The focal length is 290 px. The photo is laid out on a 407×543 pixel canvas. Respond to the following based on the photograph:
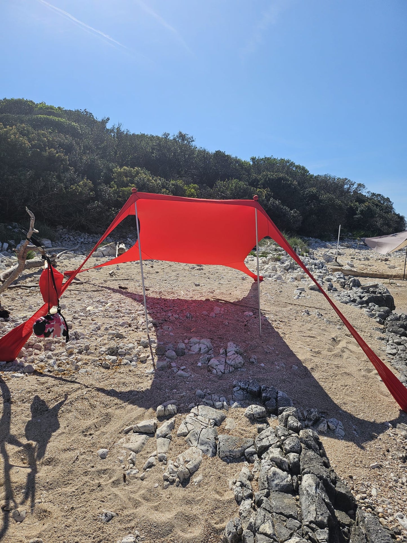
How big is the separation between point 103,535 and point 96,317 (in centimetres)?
307

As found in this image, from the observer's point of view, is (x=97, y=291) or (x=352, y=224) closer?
(x=97, y=291)

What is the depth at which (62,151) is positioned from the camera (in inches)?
436

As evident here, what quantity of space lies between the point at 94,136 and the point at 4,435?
1492cm

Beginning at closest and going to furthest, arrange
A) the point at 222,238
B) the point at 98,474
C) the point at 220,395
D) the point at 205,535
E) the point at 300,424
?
the point at 205,535, the point at 98,474, the point at 300,424, the point at 220,395, the point at 222,238

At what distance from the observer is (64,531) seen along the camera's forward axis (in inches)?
69.5

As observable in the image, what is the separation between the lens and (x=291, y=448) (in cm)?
219

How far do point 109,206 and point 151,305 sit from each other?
7166 mm

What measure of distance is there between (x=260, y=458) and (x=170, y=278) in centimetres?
526

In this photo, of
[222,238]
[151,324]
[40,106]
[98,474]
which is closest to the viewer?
[98,474]

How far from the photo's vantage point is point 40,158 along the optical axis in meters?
9.88

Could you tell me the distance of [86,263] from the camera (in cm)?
773

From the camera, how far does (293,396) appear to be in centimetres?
308

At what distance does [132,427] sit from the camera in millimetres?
2541

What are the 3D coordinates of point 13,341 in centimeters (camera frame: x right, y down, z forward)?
(-212, 78, 325)

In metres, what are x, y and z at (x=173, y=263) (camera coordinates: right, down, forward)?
(-0.90, -0.24, 8.70)

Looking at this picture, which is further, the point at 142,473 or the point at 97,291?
the point at 97,291

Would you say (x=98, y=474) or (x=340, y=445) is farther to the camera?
(x=340, y=445)

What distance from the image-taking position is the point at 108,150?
556 inches

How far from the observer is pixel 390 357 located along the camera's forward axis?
432cm

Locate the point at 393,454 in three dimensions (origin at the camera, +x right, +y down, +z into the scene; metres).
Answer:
(1.60, 1.55, 2.47)

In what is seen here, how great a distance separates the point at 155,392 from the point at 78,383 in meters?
0.82

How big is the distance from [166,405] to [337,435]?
5.22 feet
